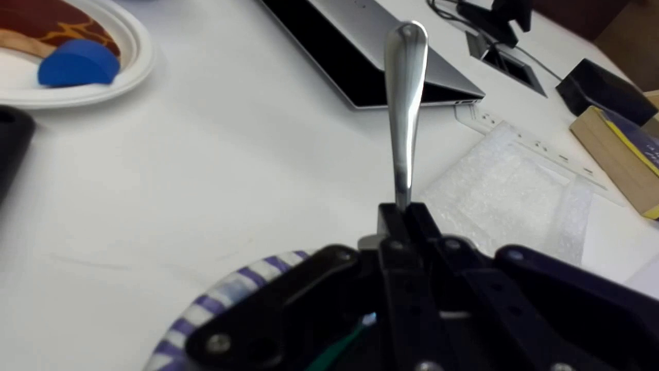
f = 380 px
Question: what's the gap in depth from the blue block seen at (80, 63) to the white plate seen at (143, 59)
A rough figure will do. Say it as you would aloud.
Answer: forty-three millimetres

Question: I'd like the distance from the camera to the silver spoon seen at (406, 93). A rough figure will do. Say it as you would aloud.
Answer: one hundred seventy millimetres

Question: Which is closer: point (284, 176), point (349, 142)?
Answer: point (284, 176)

Question: Please report the distance between the lens and point (223, 53). A rough figure will do. Say it as you would aloud.
Answer: three hundred twenty-nine millimetres

Question: Quick one: depth of point (192, 39)? A rough figure will do. Say it as you would aloud.
Answer: three hundred twenty-five millimetres

Question: Is point (141, 285) nearer than 400 millimetres to the camera or not? Reply YES or NO.
Answer: YES

Question: Estimate the distance from the camera to point (275, 89). A rough figure will do. Say it as you would aloud.
Answer: three hundred twenty-five millimetres

Question: Estimate the real-world distance between the silver spoon seen at (406, 93) and the blue block seen at (80, 63). A rough figure will do. Say it as you would aloud.
Answer: one hundred seventy-eight millimetres

